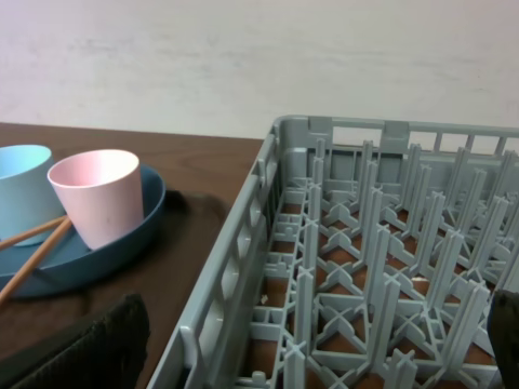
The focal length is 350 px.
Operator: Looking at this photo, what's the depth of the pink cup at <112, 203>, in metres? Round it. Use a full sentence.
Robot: Looking through the camera, the pink cup at <112, 203> is about 0.31m away.
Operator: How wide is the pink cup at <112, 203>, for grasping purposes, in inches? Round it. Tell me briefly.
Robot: The pink cup at <112, 203> measures 3in across.
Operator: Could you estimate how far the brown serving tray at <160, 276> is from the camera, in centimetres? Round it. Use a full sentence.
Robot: The distance between the lens and the brown serving tray at <160, 276> is 33cm.
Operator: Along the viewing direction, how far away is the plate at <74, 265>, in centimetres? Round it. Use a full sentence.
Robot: The z-distance from the camera to the plate at <74, 265> is 28cm.
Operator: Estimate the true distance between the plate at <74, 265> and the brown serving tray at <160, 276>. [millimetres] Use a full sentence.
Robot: Measured in 3D, the distance from the plate at <74, 265> to the brown serving tray at <160, 276> is 72mm.
